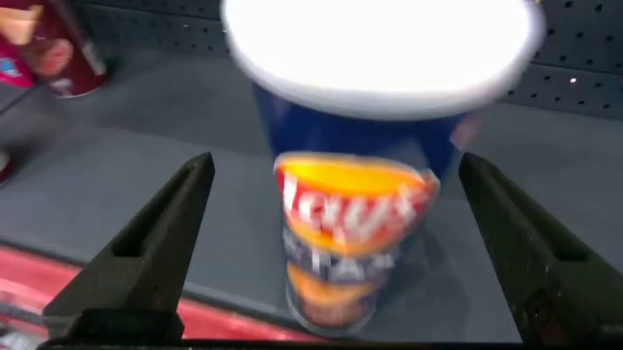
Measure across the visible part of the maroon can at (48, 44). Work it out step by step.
True size ~ 6.5 cm
Opposite edges: (26, 61), (77, 22)
Apparent size = sqrt((77 - 26)**2 + (61 - 22)**2) = 64 px
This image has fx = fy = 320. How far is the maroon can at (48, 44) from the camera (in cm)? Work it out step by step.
Distance from the camera = focal length * true size / apparent size = 320 * 6.5 / 64 = 32.5 cm
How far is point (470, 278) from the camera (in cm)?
24.3
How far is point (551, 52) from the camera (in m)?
0.33
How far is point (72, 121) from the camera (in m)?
0.34
